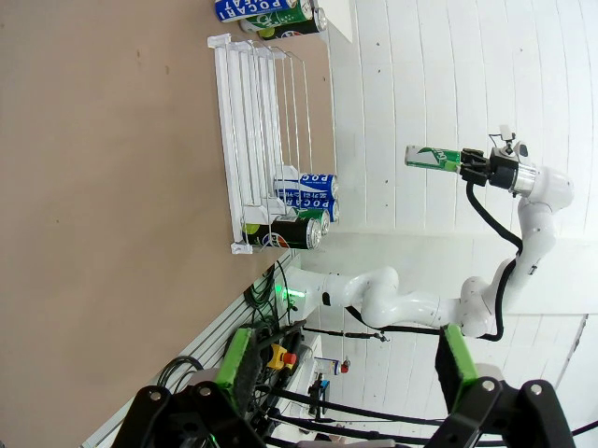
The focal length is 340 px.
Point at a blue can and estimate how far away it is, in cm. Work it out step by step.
Location: (316, 186)
Edge pixels: (274, 186), (337, 186)
Apparent size = 337 - 274 = 63 px
True size ≈ 13.7 cm
Depth = focal length × true size / apparent size = 340 × 13.7 / 63 = 73.9 cm
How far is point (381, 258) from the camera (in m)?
2.119
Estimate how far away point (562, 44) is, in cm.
135.4
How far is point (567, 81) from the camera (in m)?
1.418
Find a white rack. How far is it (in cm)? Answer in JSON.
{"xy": [249, 67], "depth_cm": 59.6}
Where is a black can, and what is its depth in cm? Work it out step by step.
Location: (293, 232)
Edge pixels: (244, 232), (320, 232)
Apparent size = 320 - 244 = 76 px
True size ≈ 13.5 cm
Depth = focal length × true size / apparent size = 340 × 13.5 / 76 = 60.4 cm
